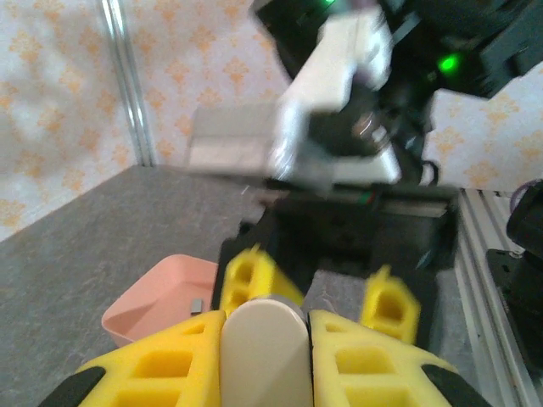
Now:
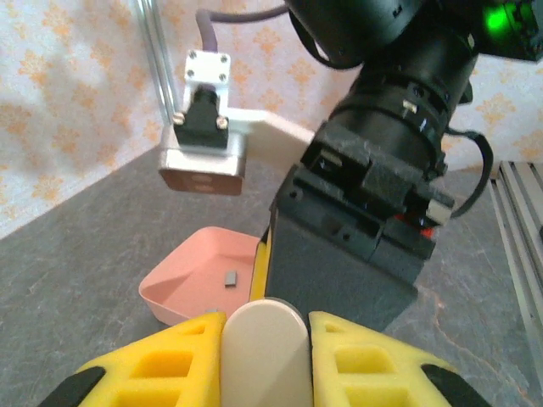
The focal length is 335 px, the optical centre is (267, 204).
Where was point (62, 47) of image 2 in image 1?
[29, 71]
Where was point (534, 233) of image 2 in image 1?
[482, 256]
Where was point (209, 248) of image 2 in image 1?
[176, 275]
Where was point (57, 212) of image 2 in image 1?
[17, 238]
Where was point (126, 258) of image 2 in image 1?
[90, 286]
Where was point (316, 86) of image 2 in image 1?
hidden
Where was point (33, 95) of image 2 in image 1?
out of view
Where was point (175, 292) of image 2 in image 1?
[139, 322]
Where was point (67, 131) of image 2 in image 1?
[31, 156]
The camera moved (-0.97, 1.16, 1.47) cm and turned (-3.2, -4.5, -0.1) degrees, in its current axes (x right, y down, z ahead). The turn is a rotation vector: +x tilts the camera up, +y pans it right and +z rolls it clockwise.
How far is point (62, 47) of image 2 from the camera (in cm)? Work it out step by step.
In image 1: (29, 71)
Lens distortion: small
Without the rotation = (29, 71) rotated by (3.2, 4.5, 0.1) degrees = (62, 56)
Shift in y = 56 − 47 = 9 px, too small to triangulate
Depth ≈ 57.8 cm
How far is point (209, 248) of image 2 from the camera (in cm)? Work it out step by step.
In image 1: (176, 275)
Lens distortion: small
Without the rotation = (176, 275) rotated by (3.2, 4.5, 0.1) degrees = (204, 254)
Shift in y = 254 − 248 = 6 px, too small to triangulate
Depth ≈ 44.2 cm
